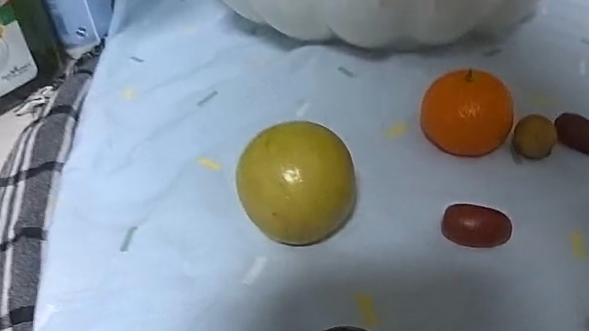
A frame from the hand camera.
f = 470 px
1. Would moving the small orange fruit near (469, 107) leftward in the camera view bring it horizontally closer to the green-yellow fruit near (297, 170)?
yes
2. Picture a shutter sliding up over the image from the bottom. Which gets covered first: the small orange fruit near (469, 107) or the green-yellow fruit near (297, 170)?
the green-yellow fruit
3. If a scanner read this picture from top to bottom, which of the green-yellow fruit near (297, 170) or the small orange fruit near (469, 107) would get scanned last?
the green-yellow fruit
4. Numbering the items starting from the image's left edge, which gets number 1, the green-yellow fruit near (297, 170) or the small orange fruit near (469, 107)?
the green-yellow fruit
